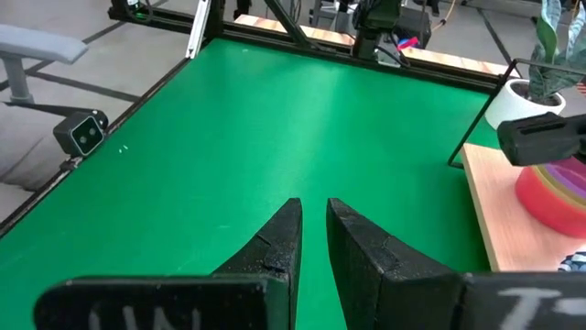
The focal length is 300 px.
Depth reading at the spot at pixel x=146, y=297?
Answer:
Approximately 1.3 inches.
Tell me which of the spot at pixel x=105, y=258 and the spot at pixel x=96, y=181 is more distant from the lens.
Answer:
The spot at pixel x=96, y=181.
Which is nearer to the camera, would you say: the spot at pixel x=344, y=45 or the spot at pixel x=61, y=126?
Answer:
The spot at pixel x=61, y=126.
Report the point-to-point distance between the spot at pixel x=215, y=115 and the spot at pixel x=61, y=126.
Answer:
Approximately 8.5 inches.
